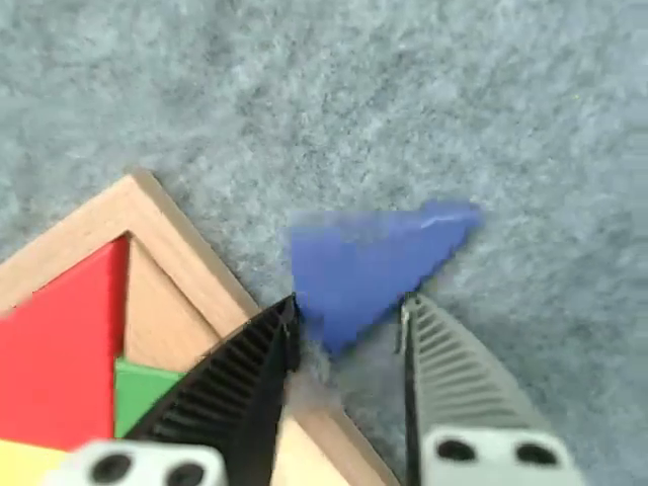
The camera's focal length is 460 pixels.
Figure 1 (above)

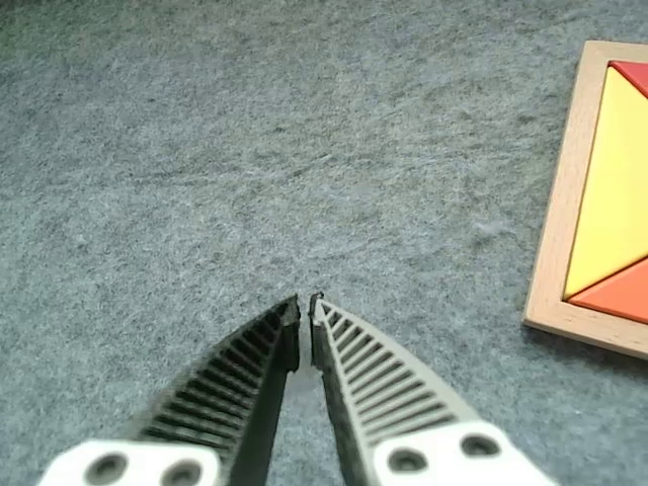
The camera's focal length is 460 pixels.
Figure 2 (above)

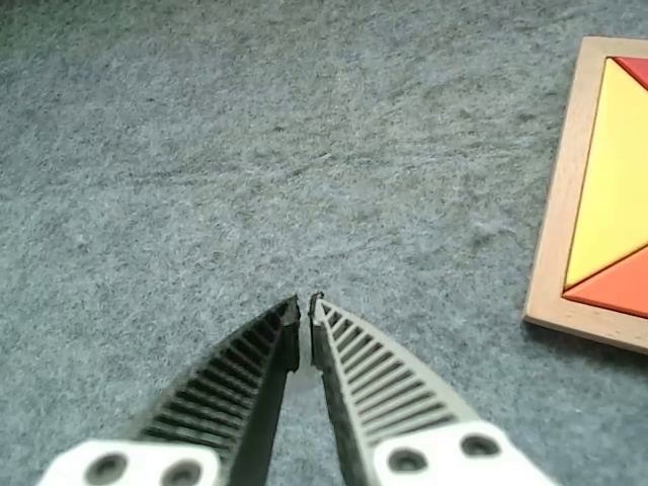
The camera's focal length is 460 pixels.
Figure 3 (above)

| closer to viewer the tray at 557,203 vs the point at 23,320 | The tray at 557,203. |
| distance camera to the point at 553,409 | 0.147 m. |
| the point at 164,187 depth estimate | 0.220 m. |
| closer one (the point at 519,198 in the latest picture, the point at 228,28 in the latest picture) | The point at 519,198 in the latest picture. |
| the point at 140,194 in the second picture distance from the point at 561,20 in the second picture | 0.209 m. |
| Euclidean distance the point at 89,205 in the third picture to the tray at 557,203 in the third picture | 0.210 m. |
